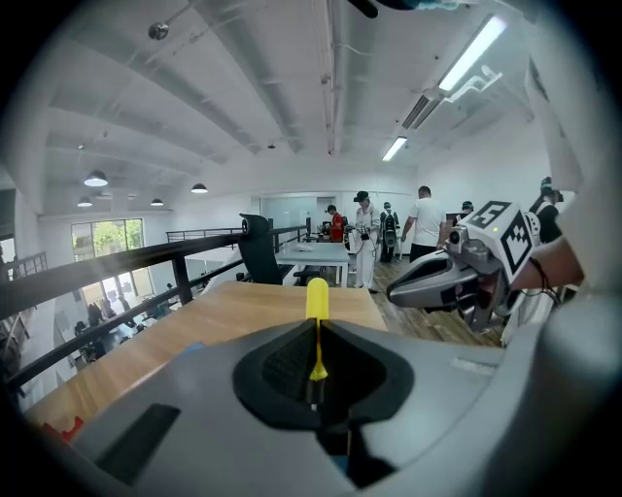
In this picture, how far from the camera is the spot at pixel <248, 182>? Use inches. Maybe 187.5in.
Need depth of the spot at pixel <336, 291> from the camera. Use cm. Roughly 70.0cm.
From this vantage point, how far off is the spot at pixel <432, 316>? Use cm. Around 147.5cm.
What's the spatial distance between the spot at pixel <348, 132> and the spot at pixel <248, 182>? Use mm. Estimated: 3655mm.
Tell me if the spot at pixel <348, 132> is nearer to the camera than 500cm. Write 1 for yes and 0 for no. 1
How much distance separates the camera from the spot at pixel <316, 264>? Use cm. It's 144.6cm away.
